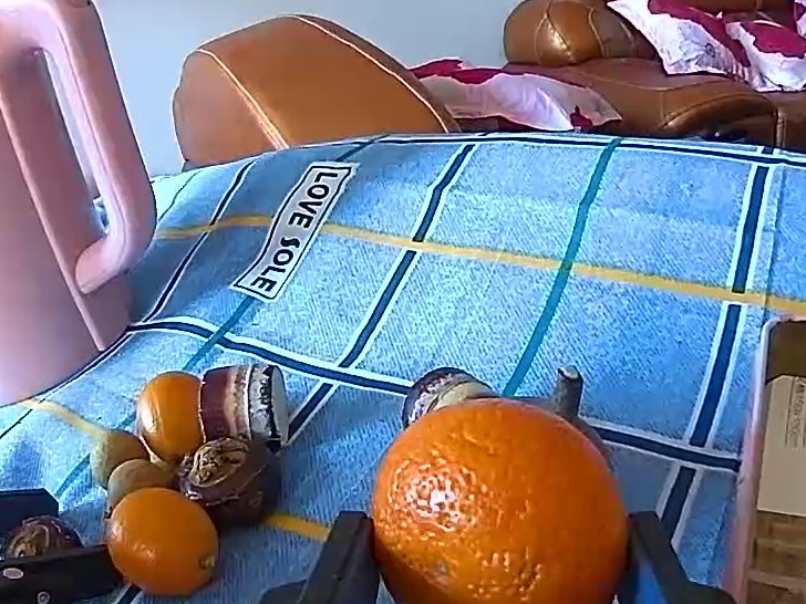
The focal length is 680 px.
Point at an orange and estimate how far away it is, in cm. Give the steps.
Position in the image: (498, 511)
Edges: (374, 529), (627, 529)
Size in the image = 627 - 374 = 253 px
Physical size ≈ 4.1 cm
Distance = focal length × physical size / size in the image = 680 × 4.1 / 253 = 11.0 cm
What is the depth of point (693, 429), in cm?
24.7
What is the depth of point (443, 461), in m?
0.11
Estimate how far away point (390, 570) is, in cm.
10.8
